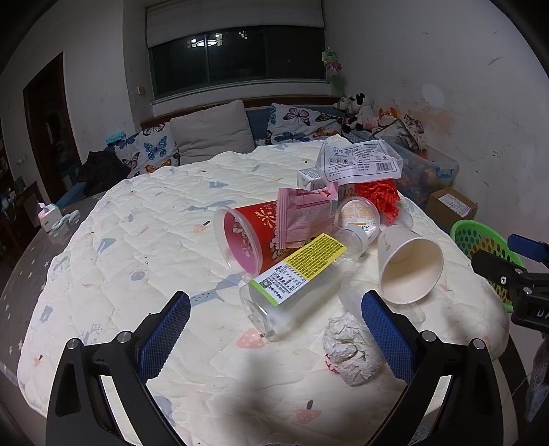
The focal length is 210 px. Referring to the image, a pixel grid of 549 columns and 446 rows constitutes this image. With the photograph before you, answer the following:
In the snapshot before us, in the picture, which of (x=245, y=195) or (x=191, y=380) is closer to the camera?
(x=191, y=380)

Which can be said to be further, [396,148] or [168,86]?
[168,86]

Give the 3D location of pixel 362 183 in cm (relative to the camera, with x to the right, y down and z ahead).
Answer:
(12.8, -7.2, 28.0)

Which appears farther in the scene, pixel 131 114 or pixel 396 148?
pixel 131 114

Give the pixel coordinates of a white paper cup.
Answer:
(408, 268)

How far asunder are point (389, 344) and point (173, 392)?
7.48 inches

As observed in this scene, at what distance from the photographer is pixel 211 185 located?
46.0 cm

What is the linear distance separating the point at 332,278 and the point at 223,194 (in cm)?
28.8

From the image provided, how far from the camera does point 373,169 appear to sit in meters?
0.262

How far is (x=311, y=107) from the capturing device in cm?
156.5

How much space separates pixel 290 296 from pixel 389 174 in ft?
0.707

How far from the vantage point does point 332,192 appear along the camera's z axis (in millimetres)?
265

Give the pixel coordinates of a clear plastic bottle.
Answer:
[295,288]

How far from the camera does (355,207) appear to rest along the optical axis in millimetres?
276

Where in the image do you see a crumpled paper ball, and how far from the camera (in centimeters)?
(350, 350), 14.0 centimeters

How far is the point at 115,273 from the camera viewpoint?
0.867ft

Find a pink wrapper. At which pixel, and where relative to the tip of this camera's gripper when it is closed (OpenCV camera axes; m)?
[305, 215], offset (0.031, -0.052, 0.075)

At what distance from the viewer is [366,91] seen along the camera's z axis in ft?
4.597

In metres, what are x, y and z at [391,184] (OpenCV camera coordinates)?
(0.165, -0.069, 0.259)

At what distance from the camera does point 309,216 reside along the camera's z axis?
0.208 metres

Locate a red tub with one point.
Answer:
[247,236]

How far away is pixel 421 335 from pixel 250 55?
2703mm
